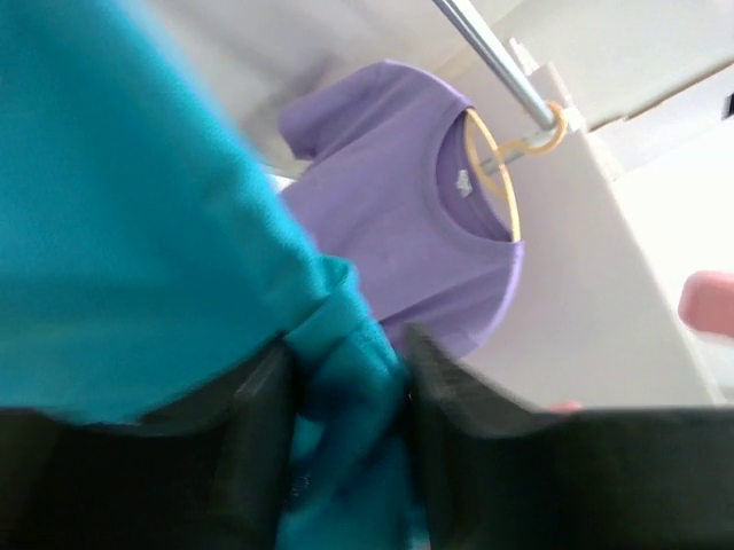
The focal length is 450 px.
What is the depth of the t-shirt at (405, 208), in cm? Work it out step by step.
Real size ≈ 44.3 cm
Opposite edges: (343, 79), (473, 350)
Size in the image = √((473 - 343)² + (350 - 79)²) = 301 px
Distance = focal length · real size / size in the image = 450 · 44.3 / 301 = 66.2 cm
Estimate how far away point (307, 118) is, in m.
0.706
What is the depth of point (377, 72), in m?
0.650
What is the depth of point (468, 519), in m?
0.062
